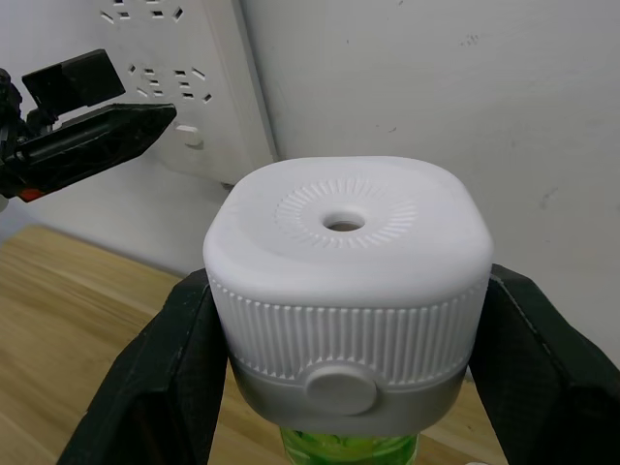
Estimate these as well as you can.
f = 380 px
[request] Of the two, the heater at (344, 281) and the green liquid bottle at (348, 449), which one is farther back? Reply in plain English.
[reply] the green liquid bottle
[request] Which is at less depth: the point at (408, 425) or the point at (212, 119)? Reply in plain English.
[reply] That's the point at (408, 425).
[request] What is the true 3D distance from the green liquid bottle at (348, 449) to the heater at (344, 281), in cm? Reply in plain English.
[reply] That's roughly 4.6 cm.
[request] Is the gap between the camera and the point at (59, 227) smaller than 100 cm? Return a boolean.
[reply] true
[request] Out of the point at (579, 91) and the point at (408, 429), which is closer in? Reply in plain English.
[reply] Pretty sure it's the point at (408, 429).
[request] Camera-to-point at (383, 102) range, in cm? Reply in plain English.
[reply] I'd estimate 20.3 cm.
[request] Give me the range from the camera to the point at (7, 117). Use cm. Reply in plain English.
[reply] Somewhere near 18.5 cm.
